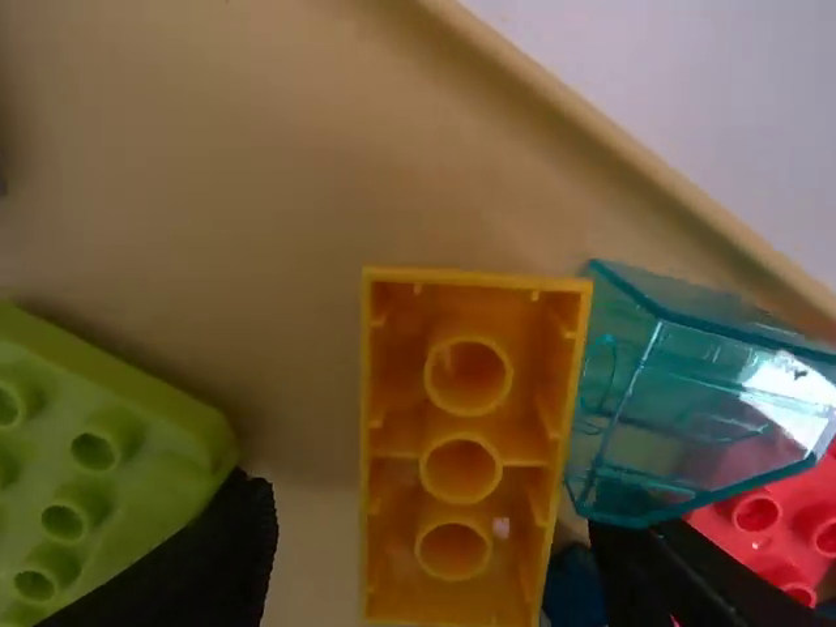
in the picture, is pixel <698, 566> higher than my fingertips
No.
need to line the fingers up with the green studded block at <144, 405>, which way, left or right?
Hmm, left.
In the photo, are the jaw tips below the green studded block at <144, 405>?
Yes.
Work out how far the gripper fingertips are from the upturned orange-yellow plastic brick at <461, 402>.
It measures 32 millimeters.
